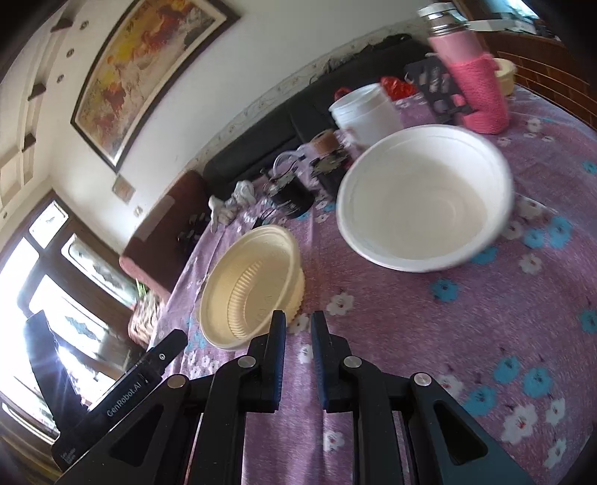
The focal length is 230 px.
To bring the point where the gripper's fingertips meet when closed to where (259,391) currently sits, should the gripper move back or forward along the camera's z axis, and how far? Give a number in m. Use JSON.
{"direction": "back", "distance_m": 0.061}

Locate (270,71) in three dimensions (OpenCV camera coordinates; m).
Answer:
(-0.161, -1.244, 1.153)

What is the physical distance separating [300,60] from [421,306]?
1617 millimetres

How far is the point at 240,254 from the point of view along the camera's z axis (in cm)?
28.9

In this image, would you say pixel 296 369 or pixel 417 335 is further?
pixel 296 369

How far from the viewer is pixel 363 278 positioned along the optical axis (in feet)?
0.667

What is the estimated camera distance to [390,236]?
0.197 m

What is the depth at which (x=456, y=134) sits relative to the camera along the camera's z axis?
0.475ft

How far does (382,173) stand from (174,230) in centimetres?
150.2

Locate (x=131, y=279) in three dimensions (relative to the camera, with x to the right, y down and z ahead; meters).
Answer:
(-2.388, 0.317, 2.732)

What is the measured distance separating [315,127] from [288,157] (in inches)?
39.84

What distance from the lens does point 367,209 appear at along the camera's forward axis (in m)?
0.202

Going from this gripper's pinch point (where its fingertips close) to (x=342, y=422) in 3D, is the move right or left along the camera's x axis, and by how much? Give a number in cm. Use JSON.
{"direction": "right", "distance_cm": 3.3}

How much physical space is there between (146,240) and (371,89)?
4.636 feet

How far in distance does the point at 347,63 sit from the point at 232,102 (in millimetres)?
846

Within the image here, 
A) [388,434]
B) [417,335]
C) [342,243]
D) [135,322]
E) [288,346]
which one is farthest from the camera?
[135,322]

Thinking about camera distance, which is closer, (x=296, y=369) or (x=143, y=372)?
(x=143, y=372)

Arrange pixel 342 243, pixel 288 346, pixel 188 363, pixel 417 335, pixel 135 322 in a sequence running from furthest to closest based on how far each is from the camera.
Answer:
pixel 135 322
pixel 188 363
pixel 342 243
pixel 288 346
pixel 417 335

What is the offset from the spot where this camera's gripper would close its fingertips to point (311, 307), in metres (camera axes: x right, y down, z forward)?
(0.015, 0.012, 0.090)

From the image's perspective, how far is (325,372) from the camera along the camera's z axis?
0.075 meters

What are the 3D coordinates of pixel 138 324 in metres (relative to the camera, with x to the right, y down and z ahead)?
(-1.630, 0.695, 1.920)

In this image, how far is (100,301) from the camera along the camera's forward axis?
86.30 inches

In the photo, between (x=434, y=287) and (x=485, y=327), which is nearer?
(x=485, y=327)

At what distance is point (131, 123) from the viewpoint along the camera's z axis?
1376 millimetres

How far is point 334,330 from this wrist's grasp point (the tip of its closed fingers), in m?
0.071

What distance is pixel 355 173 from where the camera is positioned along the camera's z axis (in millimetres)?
208

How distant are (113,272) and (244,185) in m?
3.148
